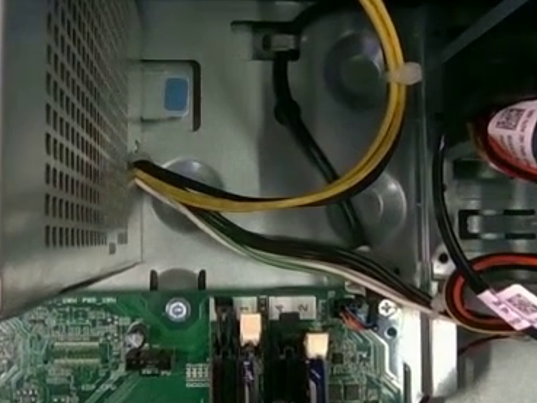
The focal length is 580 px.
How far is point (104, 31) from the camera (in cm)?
12.9
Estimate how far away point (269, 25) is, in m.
0.216
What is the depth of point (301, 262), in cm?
19.7
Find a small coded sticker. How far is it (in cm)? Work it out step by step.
Location: (511, 127)
Endpoints: (487, 129), (532, 132)
Span in the image = √((532 - 487)² + (132 - 129)²) = 45 px
True span ≈ 1.2 cm
Depth = focal length × true span / span in the image = 580 × 1.2 / 45 = 15.5 cm
